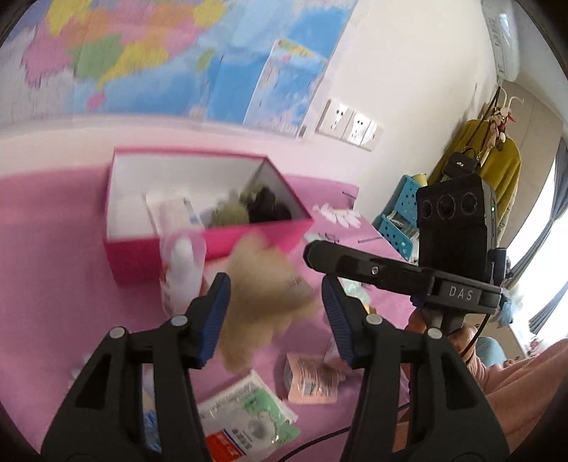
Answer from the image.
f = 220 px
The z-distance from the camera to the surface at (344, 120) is 46.8 cm.
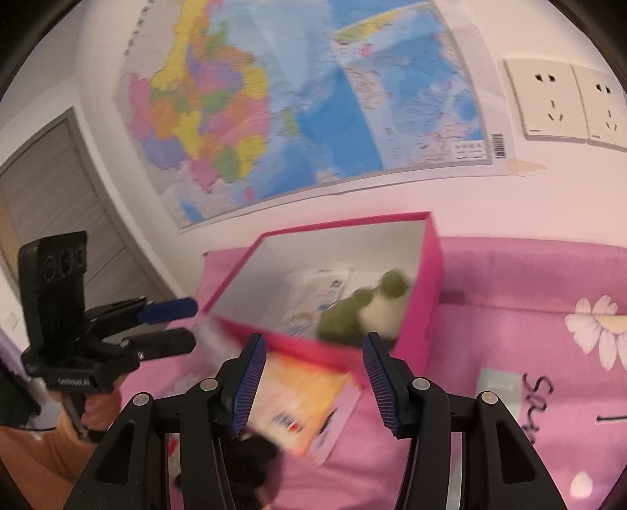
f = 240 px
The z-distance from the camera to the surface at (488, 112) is 15.1 cm.
